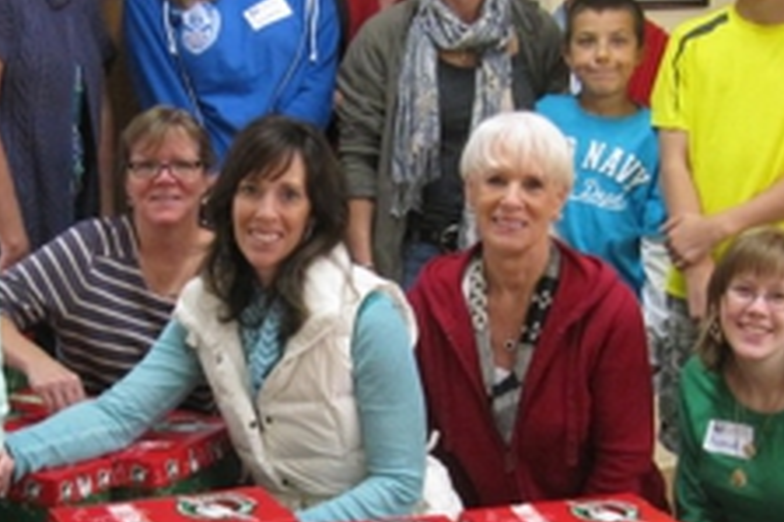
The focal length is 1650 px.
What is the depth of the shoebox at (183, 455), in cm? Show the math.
Edge pixels: (111, 463), (232, 445)
Physical size ≈ 19.2 cm
Size in pixels = √((232 − 111)² + (463 − 445)²) = 122 px
Distance = focal length × physical size ÷ size in pixels = 1650 × 19.2 ÷ 122 = 259.7 cm
